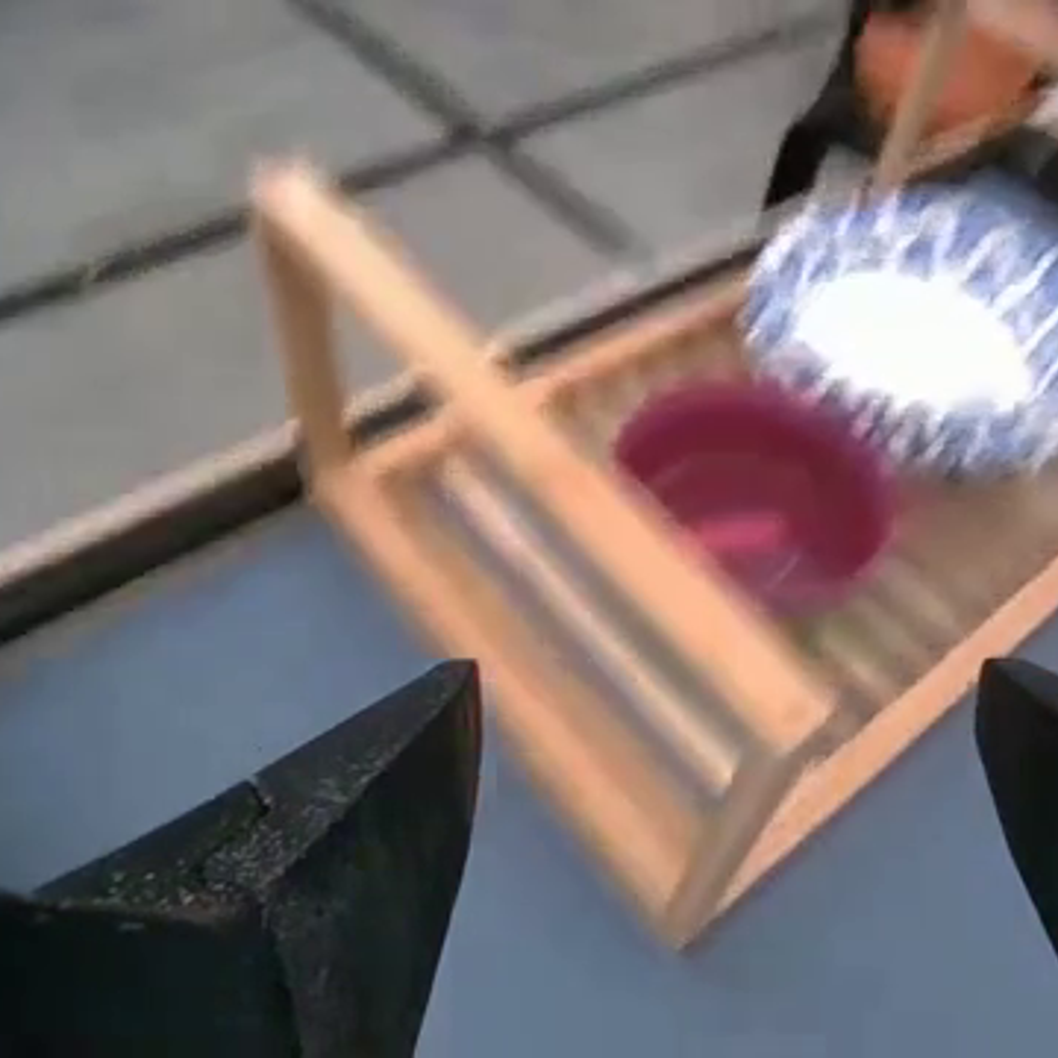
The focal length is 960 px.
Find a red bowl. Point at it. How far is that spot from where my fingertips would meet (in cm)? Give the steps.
Where the fingertips would meet: at (735, 704), depth ≈ 11.0 cm
Red bowl: at (750, 465), depth ≈ 45.7 cm
Ahead = object depth − fingertip depth = 45.7 − 11.0 = 34.7 cm
Right of the fingertips ≈ 4.0 cm
Down from the fingertips ≈ -5.4 cm
Total distance = √(ahead² + right² + down²) = √(34.7² + 4.0² + (-5.4)²) = 35.3 cm
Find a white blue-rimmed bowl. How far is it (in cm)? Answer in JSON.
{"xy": [980, 430], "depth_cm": 44.7}
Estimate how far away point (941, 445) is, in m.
0.442
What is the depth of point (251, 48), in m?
2.563
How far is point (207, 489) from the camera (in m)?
0.407
